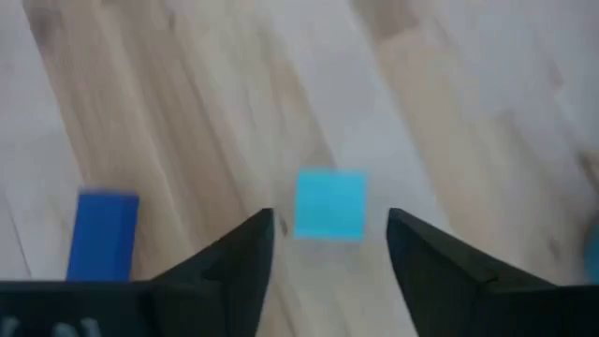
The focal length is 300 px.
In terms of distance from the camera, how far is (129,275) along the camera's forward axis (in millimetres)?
161

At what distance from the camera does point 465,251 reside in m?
0.07

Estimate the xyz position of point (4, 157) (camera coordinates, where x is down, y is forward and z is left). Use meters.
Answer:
(-0.007, 0.172, 0.170)

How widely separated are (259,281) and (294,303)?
8.1 centimetres

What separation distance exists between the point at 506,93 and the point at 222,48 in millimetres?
159

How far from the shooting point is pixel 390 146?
0.16 meters

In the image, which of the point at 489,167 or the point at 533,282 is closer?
the point at 533,282

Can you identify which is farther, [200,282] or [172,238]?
[172,238]

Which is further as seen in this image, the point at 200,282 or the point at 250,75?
the point at 250,75

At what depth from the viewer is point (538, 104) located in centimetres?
16.2

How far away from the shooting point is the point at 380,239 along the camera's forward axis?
0.16 meters

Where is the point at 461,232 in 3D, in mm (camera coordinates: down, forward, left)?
(32, 158, -83)

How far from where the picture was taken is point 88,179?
16.8cm

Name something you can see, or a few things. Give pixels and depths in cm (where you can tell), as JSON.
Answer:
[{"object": "light teal cube", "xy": [329, 203]}, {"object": "dark blue bar", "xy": [104, 233], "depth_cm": 15.1}]

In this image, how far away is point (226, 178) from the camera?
0.543 feet

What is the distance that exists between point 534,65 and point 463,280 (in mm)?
158

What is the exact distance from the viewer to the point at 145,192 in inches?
6.56

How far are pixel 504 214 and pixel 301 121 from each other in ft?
0.38
